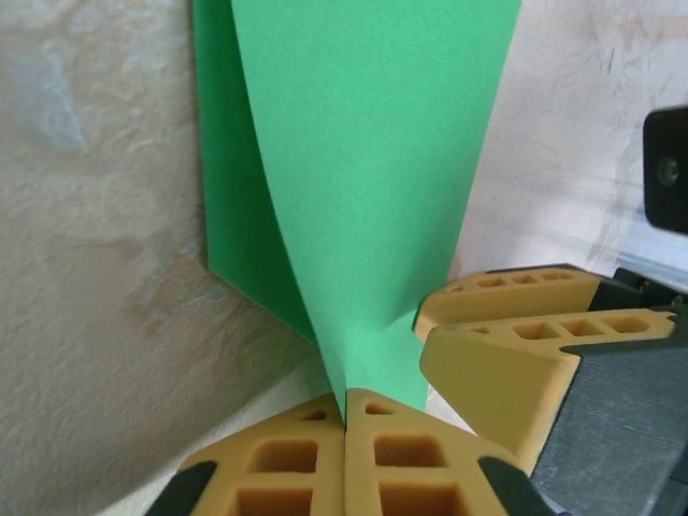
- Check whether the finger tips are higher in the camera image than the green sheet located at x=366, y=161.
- no
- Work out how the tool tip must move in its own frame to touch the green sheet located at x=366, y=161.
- 0.5 cm to the right, 5.0 cm up, 2.4 cm forward
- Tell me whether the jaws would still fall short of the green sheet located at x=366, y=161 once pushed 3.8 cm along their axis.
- no
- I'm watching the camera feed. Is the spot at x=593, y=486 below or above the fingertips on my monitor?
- below
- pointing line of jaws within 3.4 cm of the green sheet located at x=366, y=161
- no
